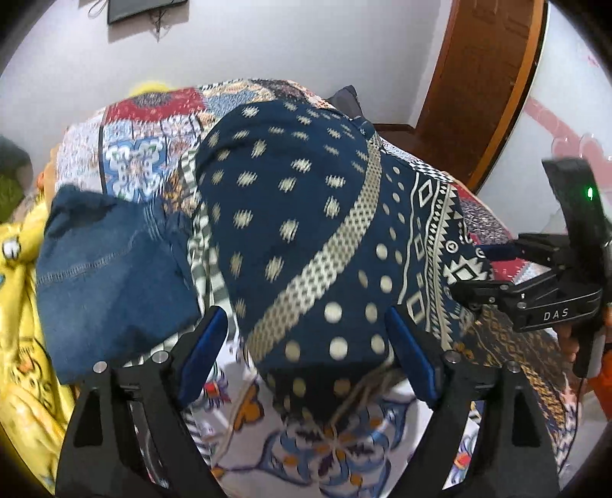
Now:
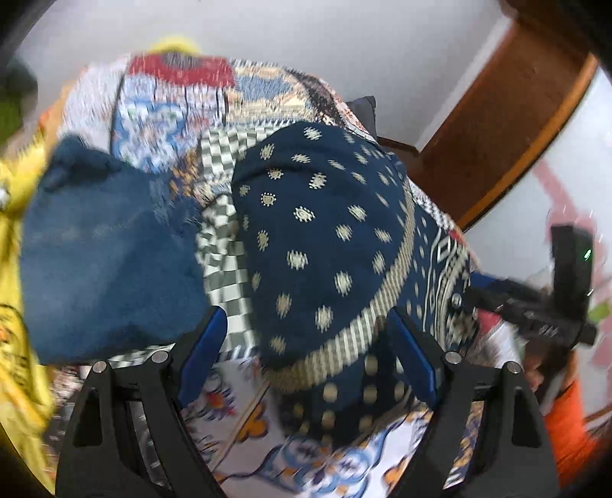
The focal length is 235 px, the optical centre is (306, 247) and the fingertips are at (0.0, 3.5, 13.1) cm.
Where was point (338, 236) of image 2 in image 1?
[280, 189]
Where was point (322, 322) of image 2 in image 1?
[272, 272]
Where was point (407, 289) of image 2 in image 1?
[377, 233]
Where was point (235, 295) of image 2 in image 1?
[220, 283]
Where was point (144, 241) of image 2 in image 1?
[140, 258]
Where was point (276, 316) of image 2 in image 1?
[233, 278]
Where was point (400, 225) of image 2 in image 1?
[358, 171]
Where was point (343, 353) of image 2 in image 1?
[296, 300]
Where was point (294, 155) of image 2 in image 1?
[236, 134]
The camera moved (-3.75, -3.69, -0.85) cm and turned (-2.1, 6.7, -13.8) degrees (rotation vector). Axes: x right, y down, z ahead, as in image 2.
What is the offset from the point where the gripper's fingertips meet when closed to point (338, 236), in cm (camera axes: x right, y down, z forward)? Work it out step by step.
Same point in image 1: (280, 189)
Lens distortion: small
With the camera's turn undone = (280, 189) rotated by (2.1, -6.7, 13.8) degrees = (268, 171)
Disparity in x = 268 − 338 = -70 px
Pixels from centre = 268 − 306 = -38 px
Depth = (focal length × move right − pixels from centre × move ahead) / disparity = (235 × (-3.75) − (-38) × (-0.85)) / (-70) = (-881.25 − 32.3) / (-70) = -913.55 / (-70) = 13.1 cm
Right of the camera = (x − centre x) × depth / focal length = (338 − 306) × 13.1 / 235 = 1.8 cm
Down from the camera = (y − centre y) × depth / focal length = (236 − 247) × 13.1 / 235 = -0.6 cm
From the fingertips = (right, down, depth) − fingertips = (1.8, -0.6, 13.1) − (0.0, 3.5, 13.1) = (1.8, -4.1, 0.0) cm
If I closed now, would that point be between the fingertips? no
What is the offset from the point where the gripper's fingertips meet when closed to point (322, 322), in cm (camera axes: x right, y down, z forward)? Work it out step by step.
Same point in image 1: (272, 272)
Lens distortion: small
With the camera's turn undone = (272, 272) rotated by (2.1, -6.7, 13.8) degrees = (240, 252)
Disparity in x = 240 − 322 = -82 px
Pixels from centre = 240 − 306 = -66 px
Depth = (focal length × move right − pixels from centre × move ahead) / disparity = (235 × (-3.75) − (-66) × (-0.85)) / (-82) = (-881.25 − 56.1) / (-82) = -937.35 / (-82) = 11.4 cm
Right of the camera ≈ 0.8 cm
Down from the camera ≈ 3.8 cm
From the fingertips = (right, down, depth) − fingertips = (0.8, 3.8, 11.4) − (0.0, 3.5, 13.1) = (0.8, 0.3, -1.7) cm
If I closed now, would that point be between the fingertips? yes
